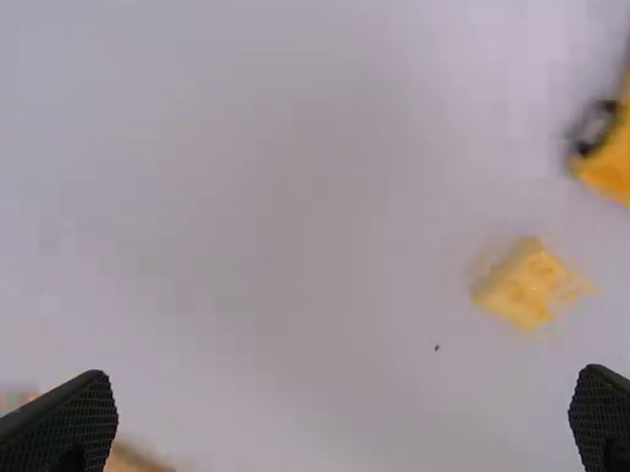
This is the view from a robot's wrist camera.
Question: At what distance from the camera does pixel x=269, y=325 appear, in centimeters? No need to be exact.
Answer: It's roughly 29 centimeters from the lens.

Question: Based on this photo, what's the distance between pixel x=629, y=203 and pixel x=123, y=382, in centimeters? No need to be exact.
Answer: Around 32 centimeters, point to point.

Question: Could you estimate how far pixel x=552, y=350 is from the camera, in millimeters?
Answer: 255 millimeters from the camera.

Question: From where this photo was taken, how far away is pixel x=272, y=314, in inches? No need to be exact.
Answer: I'd estimate 11 inches.

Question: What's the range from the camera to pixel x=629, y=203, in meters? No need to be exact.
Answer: Maybe 0.20 meters.

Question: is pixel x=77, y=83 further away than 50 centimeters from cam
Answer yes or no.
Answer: No.

